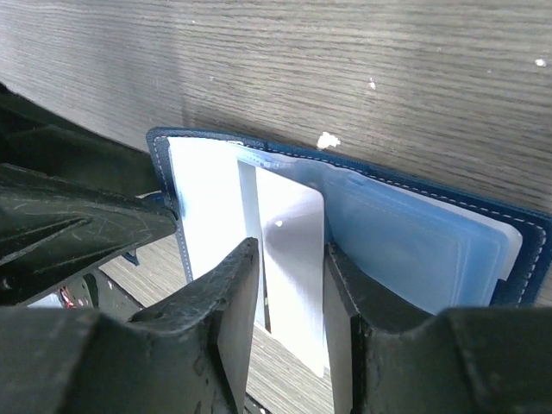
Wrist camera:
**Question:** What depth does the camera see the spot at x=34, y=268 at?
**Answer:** About 16.9 cm.

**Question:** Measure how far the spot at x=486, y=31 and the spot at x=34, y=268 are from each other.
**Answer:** About 19.1 cm.

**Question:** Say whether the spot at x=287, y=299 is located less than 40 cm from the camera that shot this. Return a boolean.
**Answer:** True

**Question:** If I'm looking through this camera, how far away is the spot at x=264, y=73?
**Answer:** About 14.4 cm.

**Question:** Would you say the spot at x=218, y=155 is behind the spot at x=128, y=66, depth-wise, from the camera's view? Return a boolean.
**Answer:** False

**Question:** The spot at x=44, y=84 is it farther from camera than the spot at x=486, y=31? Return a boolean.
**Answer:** True

